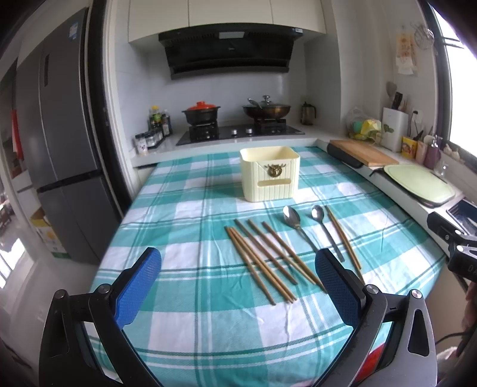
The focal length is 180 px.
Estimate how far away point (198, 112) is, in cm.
101.6
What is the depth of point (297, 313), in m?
0.241
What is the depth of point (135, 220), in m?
0.489
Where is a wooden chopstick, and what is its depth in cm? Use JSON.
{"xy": [261, 284], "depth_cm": 30.0}
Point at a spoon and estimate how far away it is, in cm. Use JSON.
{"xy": [317, 211], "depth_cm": 44.2}
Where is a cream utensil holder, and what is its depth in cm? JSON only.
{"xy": [270, 170], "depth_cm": 48.3}
